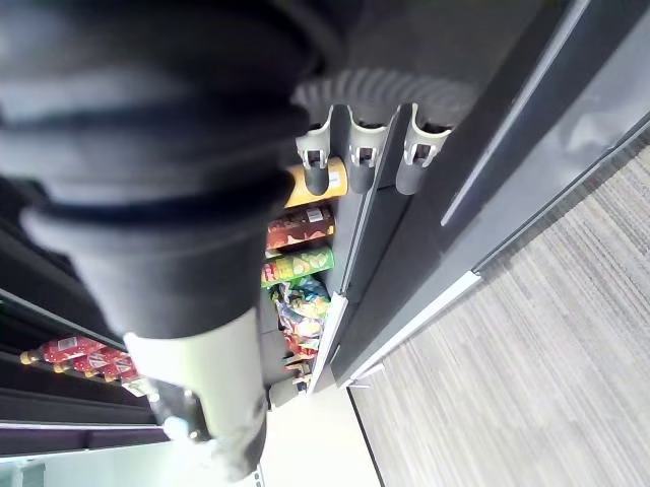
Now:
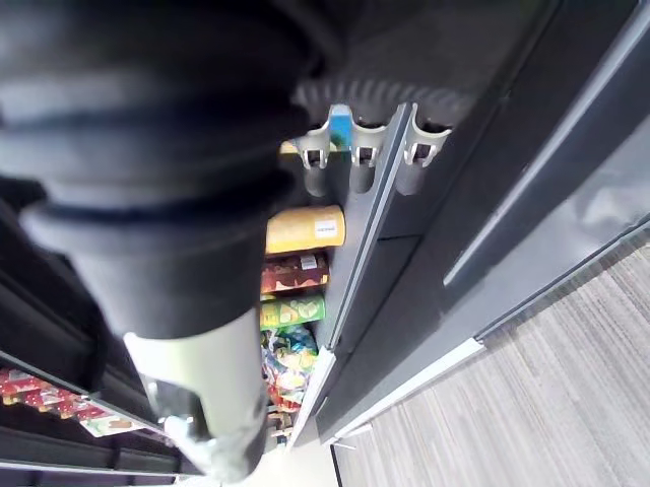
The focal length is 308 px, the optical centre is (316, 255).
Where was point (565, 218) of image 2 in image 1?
[550, 148]
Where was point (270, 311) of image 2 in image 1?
[284, 265]
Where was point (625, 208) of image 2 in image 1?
[604, 131]
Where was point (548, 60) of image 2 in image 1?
out of view
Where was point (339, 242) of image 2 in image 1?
[343, 192]
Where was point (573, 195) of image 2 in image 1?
[556, 125]
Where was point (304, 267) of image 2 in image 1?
[311, 220]
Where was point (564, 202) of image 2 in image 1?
[548, 132]
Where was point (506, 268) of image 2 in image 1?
[498, 202]
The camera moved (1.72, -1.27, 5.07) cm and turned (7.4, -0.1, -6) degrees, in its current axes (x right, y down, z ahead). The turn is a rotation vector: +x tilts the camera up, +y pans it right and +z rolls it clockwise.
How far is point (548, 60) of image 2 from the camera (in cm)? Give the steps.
In image 1: out of view, so can't triangulate
Estimated depth ≈ 47.4 cm
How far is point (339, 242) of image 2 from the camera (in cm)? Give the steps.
In image 1: (343, 192)
Lens distortion: small
With the camera's turn undone = (343, 192) rotated by (-7.4, 0.1, 6) degrees = (347, 236)
Disparity in x = 347 - 339 = 8 px, too small to triangulate
Estimated depth ≈ 47.5 cm
